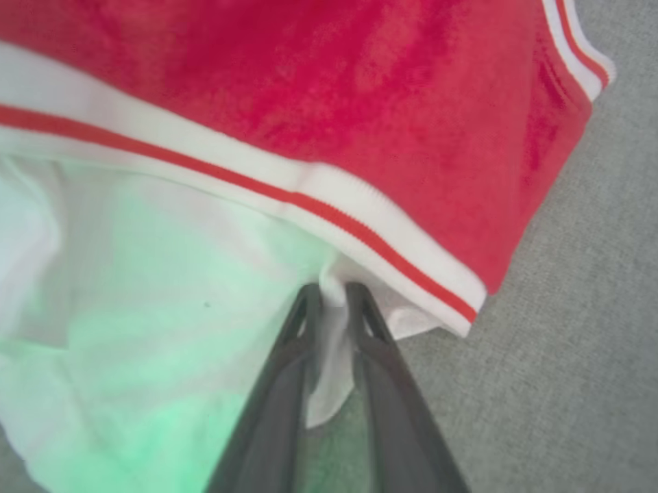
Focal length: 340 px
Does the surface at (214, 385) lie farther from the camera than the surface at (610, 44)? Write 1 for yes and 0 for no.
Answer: 0
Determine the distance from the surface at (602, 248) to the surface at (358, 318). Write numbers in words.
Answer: Eighty-nine millimetres
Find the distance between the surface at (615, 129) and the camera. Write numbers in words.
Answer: One hundred thirteen millimetres
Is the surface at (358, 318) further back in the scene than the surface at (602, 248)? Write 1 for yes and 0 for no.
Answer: 0
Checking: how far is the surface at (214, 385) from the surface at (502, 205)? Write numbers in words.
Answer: Ninety-nine millimetres
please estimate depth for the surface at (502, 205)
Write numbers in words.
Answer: One hundred one millimetres
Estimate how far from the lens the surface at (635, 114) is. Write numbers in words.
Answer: One hundred fourteen millimetres
